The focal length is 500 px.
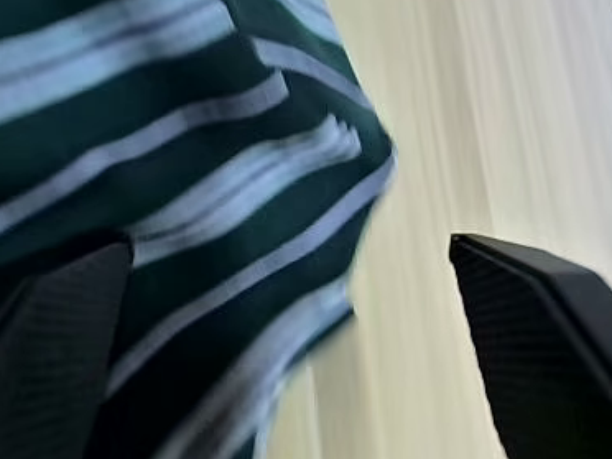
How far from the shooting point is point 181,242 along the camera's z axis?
110 mm

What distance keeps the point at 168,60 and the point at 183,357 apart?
0.216 feet

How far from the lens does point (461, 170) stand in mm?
234

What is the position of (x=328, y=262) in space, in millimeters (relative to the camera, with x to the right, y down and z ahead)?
(6, 9, 145)

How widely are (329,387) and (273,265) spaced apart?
0.038 meters

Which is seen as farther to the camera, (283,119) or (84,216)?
(283,119)

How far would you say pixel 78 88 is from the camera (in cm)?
9.6

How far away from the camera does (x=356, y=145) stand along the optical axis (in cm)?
16.4

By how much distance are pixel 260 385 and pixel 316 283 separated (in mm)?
32

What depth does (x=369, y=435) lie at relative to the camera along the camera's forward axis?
14.7 cm

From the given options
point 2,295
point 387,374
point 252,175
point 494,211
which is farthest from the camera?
point 494,211

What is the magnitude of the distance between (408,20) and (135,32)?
15.3 cm

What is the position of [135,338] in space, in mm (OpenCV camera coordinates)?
(-34, 22, 100)

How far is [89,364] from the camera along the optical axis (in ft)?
0.272

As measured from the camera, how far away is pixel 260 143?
0.423ft

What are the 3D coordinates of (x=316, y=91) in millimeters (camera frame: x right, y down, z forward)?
(3, -42, 149)

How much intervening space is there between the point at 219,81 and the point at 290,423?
8.6 centimetres

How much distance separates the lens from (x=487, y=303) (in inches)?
3.49

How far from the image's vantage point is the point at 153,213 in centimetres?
10.6

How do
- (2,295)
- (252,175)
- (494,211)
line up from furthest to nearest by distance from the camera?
(494,211), (252,175), (2,295)

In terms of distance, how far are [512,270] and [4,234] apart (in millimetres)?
83

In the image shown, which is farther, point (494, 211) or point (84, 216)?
point (494, 211)

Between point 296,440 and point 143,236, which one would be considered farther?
point 296,440
